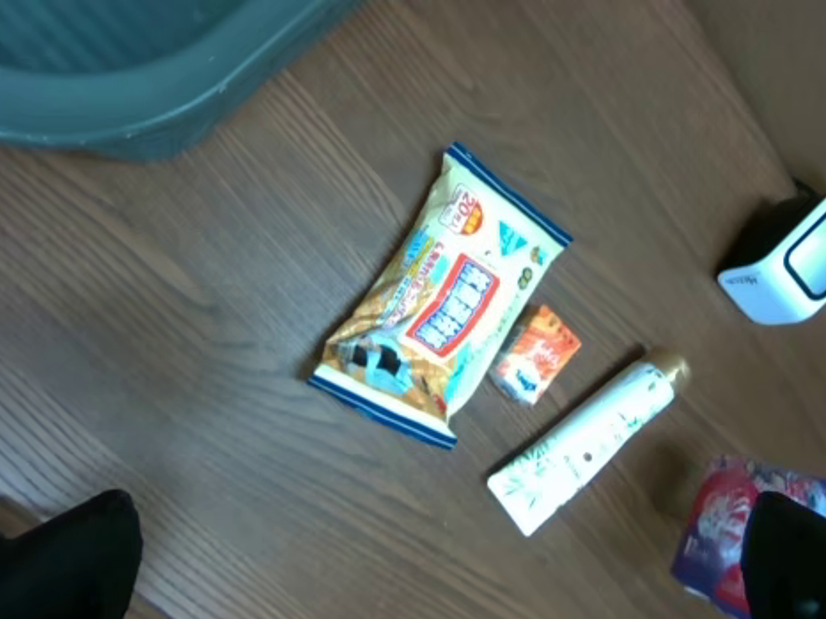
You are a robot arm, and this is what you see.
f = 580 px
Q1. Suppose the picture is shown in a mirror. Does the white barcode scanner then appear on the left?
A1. yes

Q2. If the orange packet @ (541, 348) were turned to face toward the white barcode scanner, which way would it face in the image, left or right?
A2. right

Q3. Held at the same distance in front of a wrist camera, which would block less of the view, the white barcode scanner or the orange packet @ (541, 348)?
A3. the orange packet

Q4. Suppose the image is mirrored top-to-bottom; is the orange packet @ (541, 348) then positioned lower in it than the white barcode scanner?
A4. no

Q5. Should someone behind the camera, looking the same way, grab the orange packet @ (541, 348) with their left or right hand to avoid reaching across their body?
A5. right

